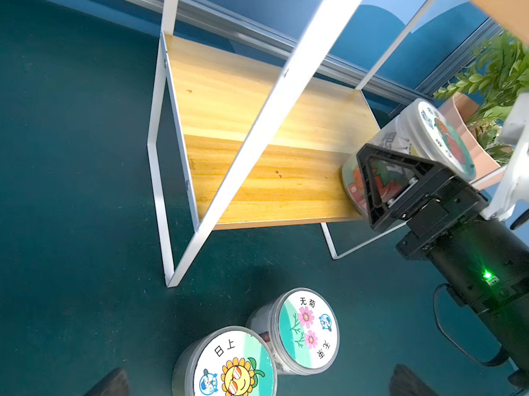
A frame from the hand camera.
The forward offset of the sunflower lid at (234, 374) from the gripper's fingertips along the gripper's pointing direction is 8.1 cm.
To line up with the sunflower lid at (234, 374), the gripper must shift left.
